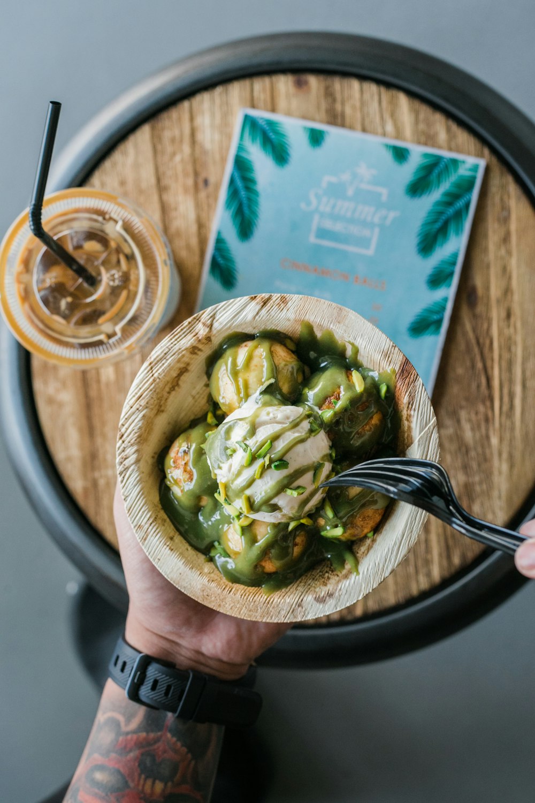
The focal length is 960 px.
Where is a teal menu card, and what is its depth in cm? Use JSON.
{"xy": [344, 226], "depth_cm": 61.5}
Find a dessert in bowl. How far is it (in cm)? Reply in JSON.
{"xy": [271, 456], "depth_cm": 43.7}
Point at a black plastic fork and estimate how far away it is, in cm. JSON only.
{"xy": [427, 495], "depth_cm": 44.1}
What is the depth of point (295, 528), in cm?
46.3
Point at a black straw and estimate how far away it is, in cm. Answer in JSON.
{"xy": [40, 198], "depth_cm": 53.8}
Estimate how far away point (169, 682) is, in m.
0.581
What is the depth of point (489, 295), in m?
0.603
